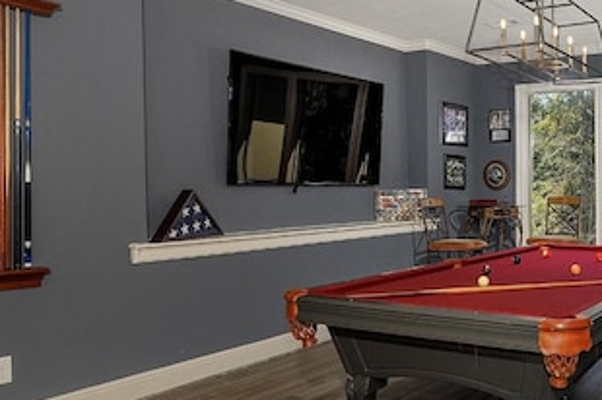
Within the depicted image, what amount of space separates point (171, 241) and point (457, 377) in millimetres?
2379

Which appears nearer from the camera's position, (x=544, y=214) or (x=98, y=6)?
(x=98, y=6)

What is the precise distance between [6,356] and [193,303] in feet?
4.01

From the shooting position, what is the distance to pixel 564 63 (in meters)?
4.02

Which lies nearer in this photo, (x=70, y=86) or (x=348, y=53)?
(x=70, y=86)

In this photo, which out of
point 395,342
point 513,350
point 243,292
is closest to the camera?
point 513,350

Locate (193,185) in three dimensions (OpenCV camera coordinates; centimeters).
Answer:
(-72, -10, 499)

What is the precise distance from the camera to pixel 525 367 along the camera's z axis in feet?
8.11

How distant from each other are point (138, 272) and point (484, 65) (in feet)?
16.0

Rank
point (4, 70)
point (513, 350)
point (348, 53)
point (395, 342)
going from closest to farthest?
point (513, 350) → point (395, 342) → point (4, 70) → point (348, 53)

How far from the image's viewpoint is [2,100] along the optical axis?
3694 mm

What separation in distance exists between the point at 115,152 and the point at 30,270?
822mm

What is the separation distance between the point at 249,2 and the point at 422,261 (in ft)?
10.0

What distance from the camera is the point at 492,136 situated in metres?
7.67

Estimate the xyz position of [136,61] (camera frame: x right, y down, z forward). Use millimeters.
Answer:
(-943, -818, 4304)

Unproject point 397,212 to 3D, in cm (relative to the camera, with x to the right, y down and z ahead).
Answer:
(95, 12, 671)

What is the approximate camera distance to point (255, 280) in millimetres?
5109

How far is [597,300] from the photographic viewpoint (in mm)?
2825

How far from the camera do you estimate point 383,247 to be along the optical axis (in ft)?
20.9

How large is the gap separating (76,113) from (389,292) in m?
1.99

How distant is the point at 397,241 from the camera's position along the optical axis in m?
6.53

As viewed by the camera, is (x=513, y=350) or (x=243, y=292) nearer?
(x=513, y=350)

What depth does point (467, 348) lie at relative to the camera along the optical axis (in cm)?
262
